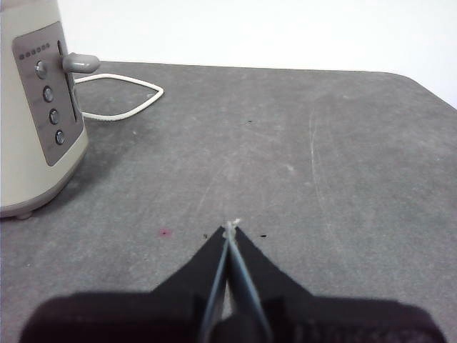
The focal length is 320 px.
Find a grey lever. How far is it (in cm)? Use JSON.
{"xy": [73, 62], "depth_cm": 29.0}
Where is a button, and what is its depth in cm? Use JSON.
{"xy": [59, 135], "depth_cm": 29.6}
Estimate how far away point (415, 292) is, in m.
0.251
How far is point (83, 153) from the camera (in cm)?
34.7
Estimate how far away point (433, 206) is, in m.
0.340
